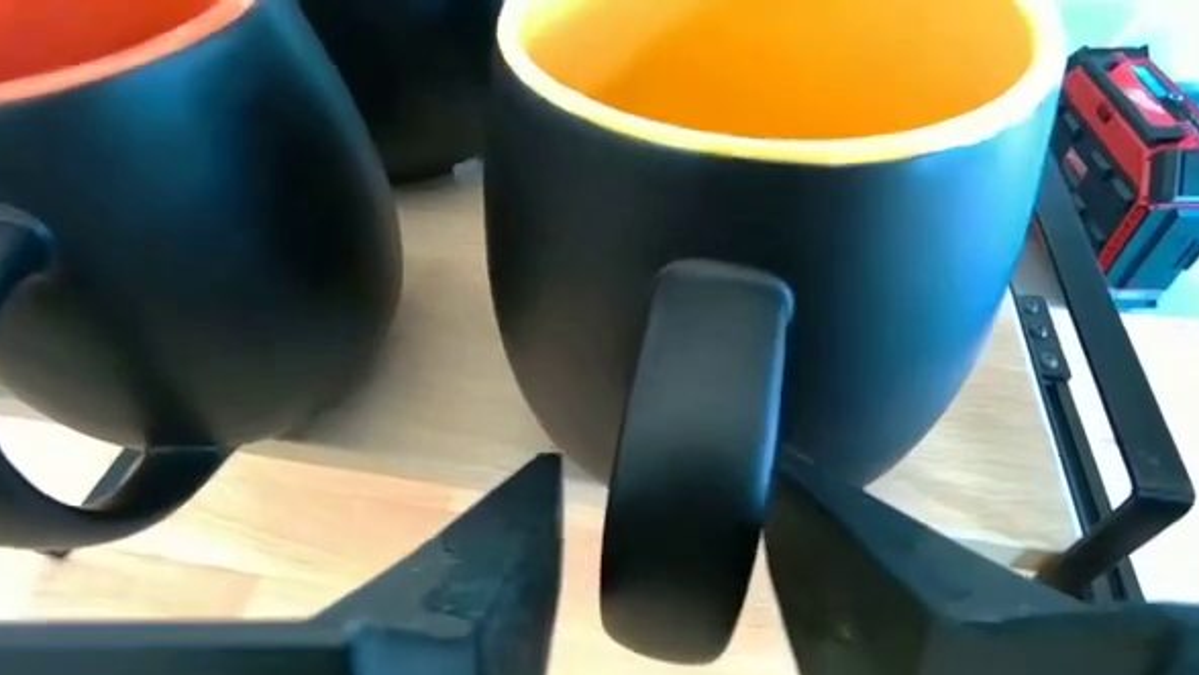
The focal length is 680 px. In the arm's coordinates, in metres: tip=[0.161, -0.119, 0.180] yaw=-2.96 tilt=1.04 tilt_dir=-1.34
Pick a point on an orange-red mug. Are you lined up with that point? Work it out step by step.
Orange-red mug: at (153, 243)
Spot straight below the gripper: (667, 481)
Offset right in the picture: about -0.090 m
Offset up in the picture: about 0.040 m
Picture right, in the arm's axes = (cos(yaw), sin(yaw)) = (cos(-2.96), sin(-2.96)) = (-0.984, -0.181)
Picture up, in the arm's axes = (-sin(yaw), cos(yaw)) = (0.181, -0.984)
Move = offset right * picture right + offset up * picture up = -0.090 * (-0.984, -0.181) + 0.040 * (0.181, -0.984) = (0.096, -0.023) m
Target = tip + move = (0.161, -0.119) + (0.096, -0.023) = (0.257, -0.142) m
Length of the move = sqrt(0.096^2 + (-0.023)^2) = 0.099 m
Lined up (within 0.02 m)? 0.099 >= 0.02, so no
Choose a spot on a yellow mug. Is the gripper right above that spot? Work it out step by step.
Yellow mug: at (767, 184)
Spot straight below the gripper: (667, 481)
Offset right in the picture: about 0.015 m
Offset up in the picture: about 0.023 m
Picture right, in the arm's axes = (cos(yaw), sin(yaw)) = (cos(-2.96), sin(-2.96)) = (-0.984, -0.181)
Picture up, in the arm's axes = (-sin(yaw), cos(yaw)) = (0.181, -0.984)
Move = offset right * picture right + offset up * picture up = 0.015 * (-0.984, -0.181) + 0.023 * (0.181, -0.984) = (-0.011, -0.025) m
Target = tip + move = (0.161, -0.119) + (-0.011, -0.025) = (0.150, -0.144) m
Length of the move = sqrt((-0.011)^2 + (-0.025)^2) = 0.027 m
Lined up (within 0.02 m)? 0.027 >= 0.02, so no
